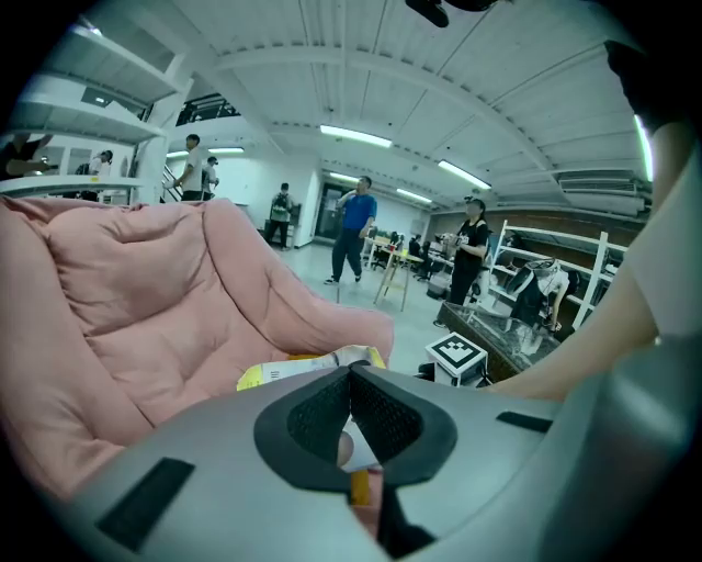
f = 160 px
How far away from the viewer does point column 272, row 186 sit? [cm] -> 405.9 centimetres or so.
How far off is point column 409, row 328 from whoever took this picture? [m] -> 1.804 metres, roughly.
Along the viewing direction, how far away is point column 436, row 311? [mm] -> Estimated at 2532 millimetres.
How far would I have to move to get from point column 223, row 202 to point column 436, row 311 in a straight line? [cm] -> Around 287.4 centimetres, point to point.
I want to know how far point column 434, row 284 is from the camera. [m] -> I'd estimate 3.232 metres.
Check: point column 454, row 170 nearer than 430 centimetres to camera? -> yes
